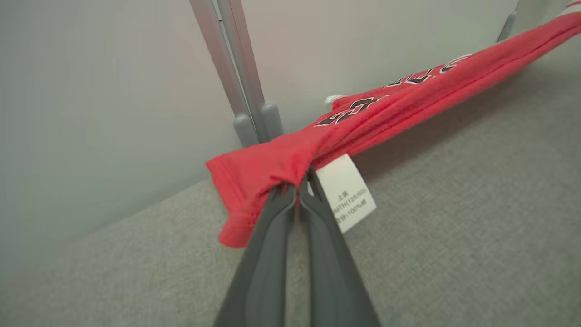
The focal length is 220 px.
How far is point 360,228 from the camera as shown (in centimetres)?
15.4

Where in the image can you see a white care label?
(347,192)

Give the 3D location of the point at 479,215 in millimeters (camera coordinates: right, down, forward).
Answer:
(130, 42, 147)

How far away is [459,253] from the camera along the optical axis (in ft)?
0.437

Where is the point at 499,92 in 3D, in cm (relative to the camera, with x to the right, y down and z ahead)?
(23.8, -7.1, 24.2)

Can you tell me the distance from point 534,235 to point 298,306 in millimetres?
155

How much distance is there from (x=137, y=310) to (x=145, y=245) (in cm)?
5.0

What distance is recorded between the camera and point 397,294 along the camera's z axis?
0.124 m

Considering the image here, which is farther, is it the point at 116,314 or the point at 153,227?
the point at 153,227

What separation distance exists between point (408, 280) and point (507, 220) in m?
0.083

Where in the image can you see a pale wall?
(90, 113)

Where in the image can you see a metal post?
(236, 68)

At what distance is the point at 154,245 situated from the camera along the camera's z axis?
17.3cm

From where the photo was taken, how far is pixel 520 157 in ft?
0.575

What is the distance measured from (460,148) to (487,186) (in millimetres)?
43

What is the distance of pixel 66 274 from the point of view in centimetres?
16.7

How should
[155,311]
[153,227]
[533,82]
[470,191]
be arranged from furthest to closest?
[533,82] > [153,227] > [470,191] > [155,311]

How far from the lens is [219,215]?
0.183 m

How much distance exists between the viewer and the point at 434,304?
117mm

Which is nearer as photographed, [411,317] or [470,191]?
[411,317]
